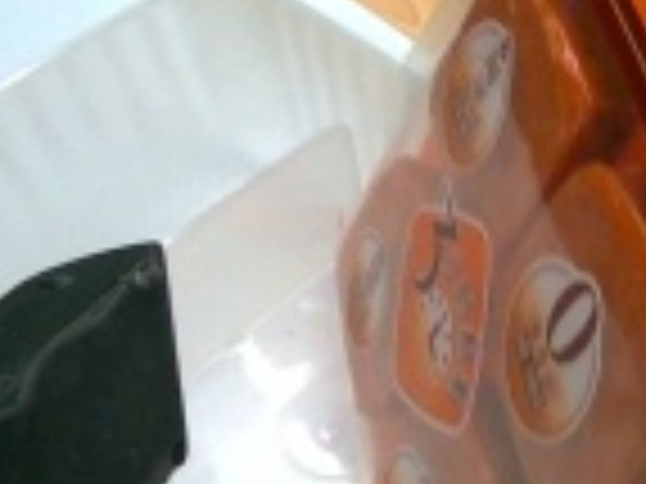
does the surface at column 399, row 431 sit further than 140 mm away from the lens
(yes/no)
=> Yes.
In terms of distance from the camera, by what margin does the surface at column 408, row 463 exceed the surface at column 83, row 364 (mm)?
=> 164
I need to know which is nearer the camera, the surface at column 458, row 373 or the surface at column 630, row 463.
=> surface at column 630, row 463
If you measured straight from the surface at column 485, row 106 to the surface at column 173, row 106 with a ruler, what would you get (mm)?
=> 165
